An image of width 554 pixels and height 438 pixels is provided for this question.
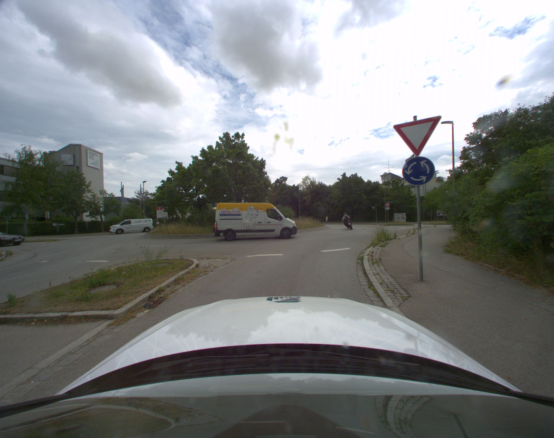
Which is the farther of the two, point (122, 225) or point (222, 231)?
point (122, 225)

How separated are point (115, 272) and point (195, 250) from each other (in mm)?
4564

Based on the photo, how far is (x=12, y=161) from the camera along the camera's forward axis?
1317 inches

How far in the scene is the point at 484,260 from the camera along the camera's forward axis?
205 inches

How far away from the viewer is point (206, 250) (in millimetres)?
9946

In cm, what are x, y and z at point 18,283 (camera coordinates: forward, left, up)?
(534, 676, -168)

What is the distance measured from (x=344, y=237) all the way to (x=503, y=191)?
8755mm

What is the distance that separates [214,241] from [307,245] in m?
6.16

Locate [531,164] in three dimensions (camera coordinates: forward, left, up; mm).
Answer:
(4050, -4903, 1028)

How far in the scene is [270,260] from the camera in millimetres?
7326

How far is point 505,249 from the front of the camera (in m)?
4.92

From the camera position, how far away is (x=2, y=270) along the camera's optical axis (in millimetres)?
7095

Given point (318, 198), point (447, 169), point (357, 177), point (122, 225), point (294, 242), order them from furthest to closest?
point (318, 198)
point (357, 177)
point (122, 225)
point (447, 169)
point (294, 242)

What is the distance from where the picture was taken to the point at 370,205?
40.4m

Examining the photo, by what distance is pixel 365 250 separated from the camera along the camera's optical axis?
875cm

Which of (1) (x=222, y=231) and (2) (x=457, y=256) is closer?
(2) (x=457, y=256)

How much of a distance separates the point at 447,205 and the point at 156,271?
1014 cm

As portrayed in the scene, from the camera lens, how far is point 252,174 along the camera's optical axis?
18111 mm

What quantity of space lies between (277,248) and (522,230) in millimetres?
7585

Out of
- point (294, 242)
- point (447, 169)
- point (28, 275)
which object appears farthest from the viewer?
point (447, 169)

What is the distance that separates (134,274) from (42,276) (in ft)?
9.85

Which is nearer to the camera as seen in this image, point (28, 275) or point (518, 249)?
point (518, 249)

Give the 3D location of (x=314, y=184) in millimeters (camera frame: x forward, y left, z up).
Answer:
(50101, -8224, 7888)
